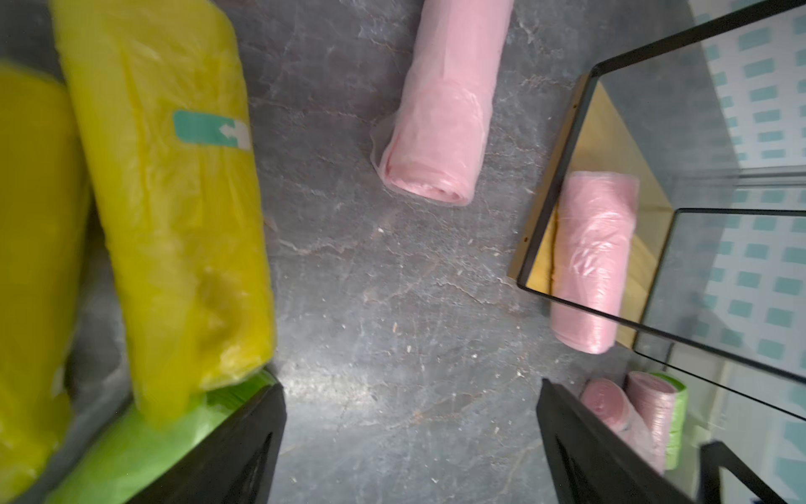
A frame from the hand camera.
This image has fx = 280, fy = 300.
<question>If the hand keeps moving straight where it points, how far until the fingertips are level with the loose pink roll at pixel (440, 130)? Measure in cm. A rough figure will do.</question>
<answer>approximately 9 cm</answer>
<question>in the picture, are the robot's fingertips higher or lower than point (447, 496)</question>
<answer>higher</answer>
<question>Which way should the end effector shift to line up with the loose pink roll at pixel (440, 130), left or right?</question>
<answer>right</answer>
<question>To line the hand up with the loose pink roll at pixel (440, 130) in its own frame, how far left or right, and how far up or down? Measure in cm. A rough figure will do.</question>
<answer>right: 2 cm / up: 7 cm</answer>
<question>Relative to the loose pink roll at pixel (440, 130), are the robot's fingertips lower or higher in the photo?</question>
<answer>lower</answer>
